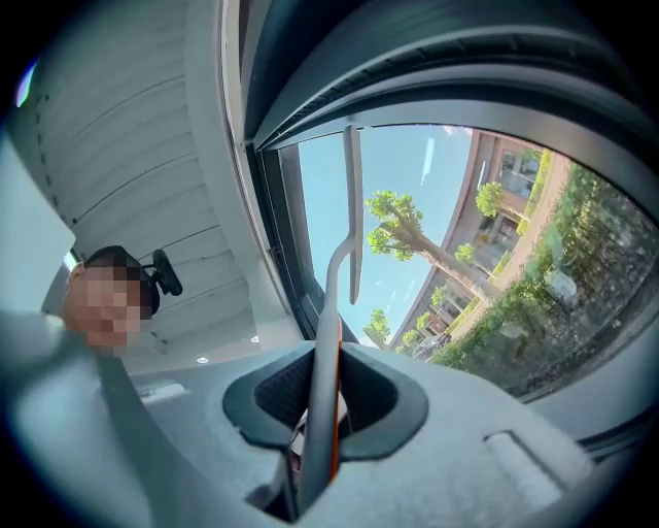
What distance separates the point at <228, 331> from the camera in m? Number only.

1.98

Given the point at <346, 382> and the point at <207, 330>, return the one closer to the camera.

point at <346, 382>

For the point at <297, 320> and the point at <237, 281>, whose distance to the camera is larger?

point at <237, 281>

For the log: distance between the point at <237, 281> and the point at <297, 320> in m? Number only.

1.27

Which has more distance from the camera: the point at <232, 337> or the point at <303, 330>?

point at <232, 337>

